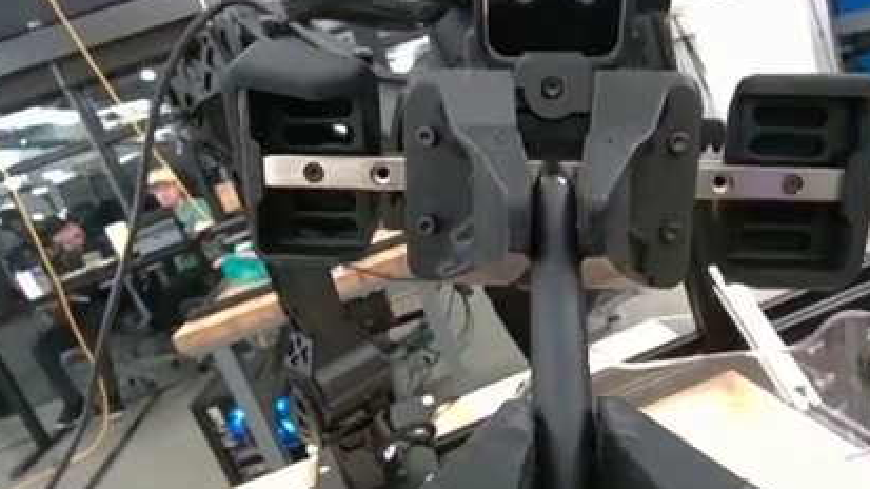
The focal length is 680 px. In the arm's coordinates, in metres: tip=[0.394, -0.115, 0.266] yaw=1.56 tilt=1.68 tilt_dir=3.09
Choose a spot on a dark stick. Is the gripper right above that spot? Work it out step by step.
Dark stick: pixel (559, 380)
Going straight down, the gripper lands at: (560, 429)
Error right in the image: about 0.003 m
Error up in the image: about -0.001 m
Image right, in the arm's axes = (cos(yaw), sin(yaw)) = (cos(1.56), sin(1.56)) = (0.011, 1.000)
Image up, in the arm's axes = (-sin(yaw), cos(yaw)) = (-1.000, 0.011)
Move = error right * image right + error up * image up = 0.003 * (0.011, 1.000) + (-0.001) * (-1.000, 0.011) = (0.001, 0.003) m
Target = tip + move = (0.394, -0.115) + (0.001, 0.003) = (0.395, -0.112) m
Distance to move = sqrt(0.001^2 + 0.003^2) = 0.003 m
Lined up (within 0.02 m)? 0.003 < 0.02, so yes
